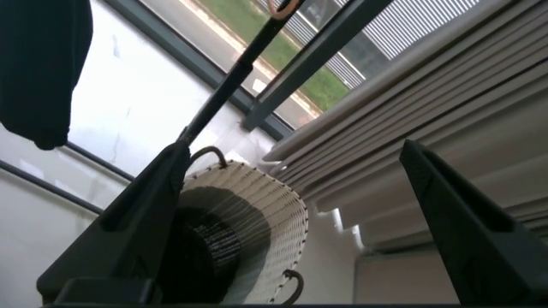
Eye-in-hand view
Input: Work out how much farther the surface at (97, 208) lies from the camera than the surface at (44, 261) does. Reply in plain English.
Output: In this image, the surface at (97, 208) is behind the surface at (44, 261) by roughly 127 mm.
Input: The surface at (425, 239) — depth? Reply in plain English.
Output: The z-distance from the camera to the surface at (425, 239) is 1267 mm.
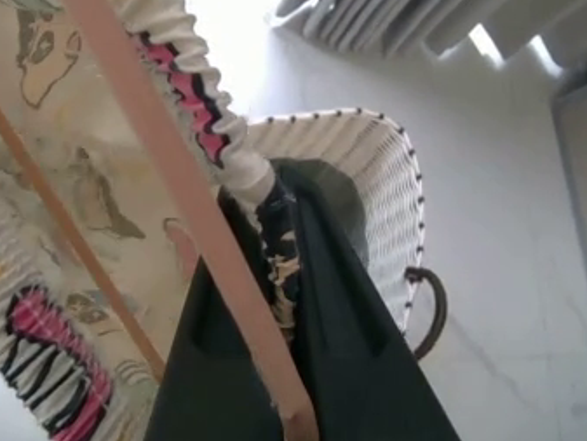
Input: The surface at (537, 227) — depth? Reply in plain English.
Output: The z-distance from the camera to the surface at (537, 227) is 1477 mm.
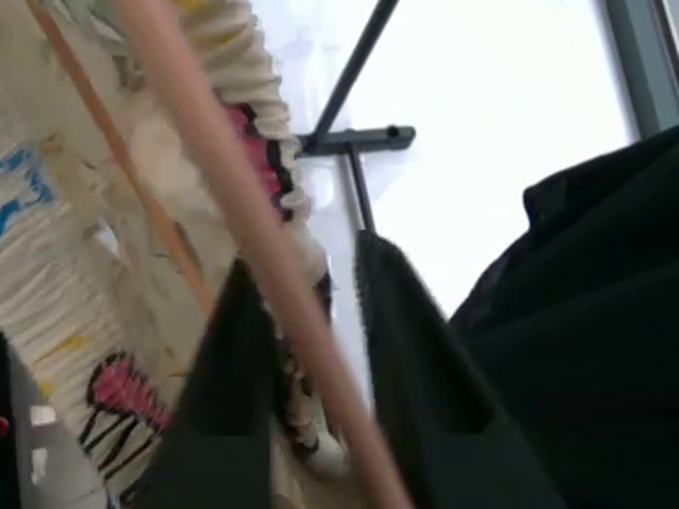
Input: The surface at (503, 67) — depth? Reply in plain English.
Output: The z-distance from the camera to the surface at (503, 67) is 1458 mm.
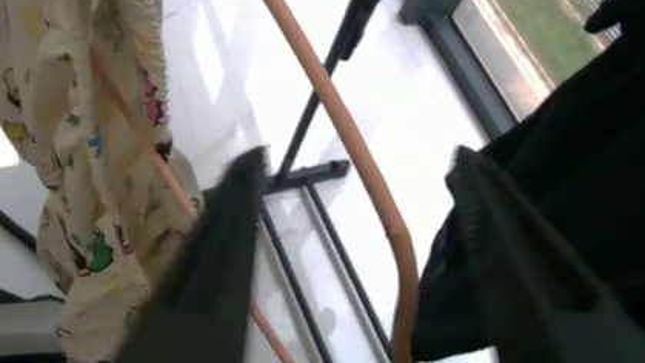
Input: The surface at (442, 202) — depth? Reply in plain English.
Output: The z-distance from the camera to the surface at (442, 202) is 1477 mm.
